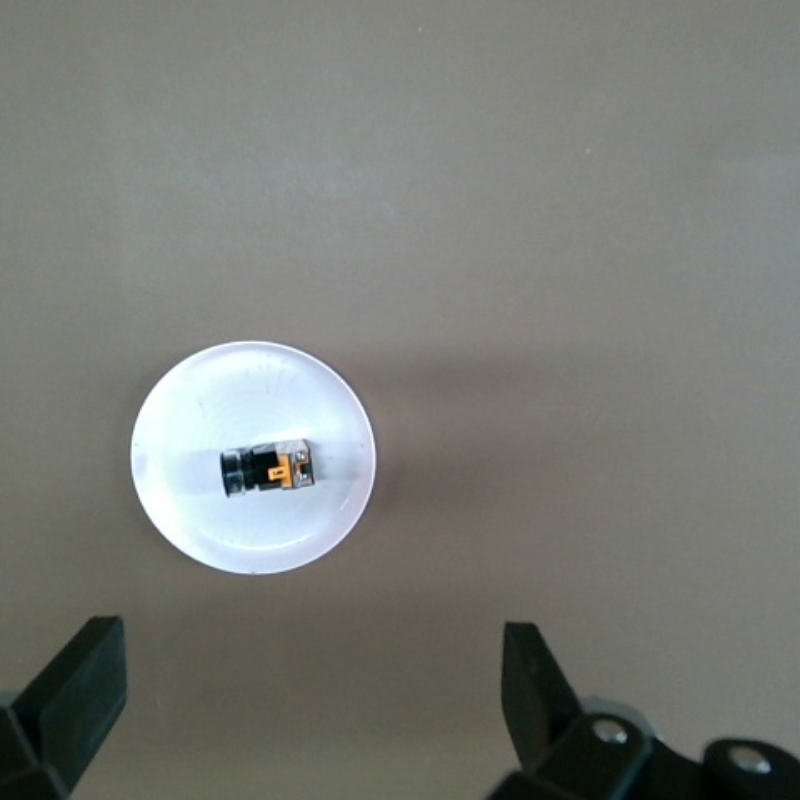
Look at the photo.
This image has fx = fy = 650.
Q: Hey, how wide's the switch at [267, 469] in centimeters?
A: About 3.4 cm.
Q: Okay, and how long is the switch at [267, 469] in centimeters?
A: About 6.5 cm.
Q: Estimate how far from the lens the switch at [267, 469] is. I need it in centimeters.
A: About 47.4 cm.
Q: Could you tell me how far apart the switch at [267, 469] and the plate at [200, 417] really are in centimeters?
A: About 7.1 cm.
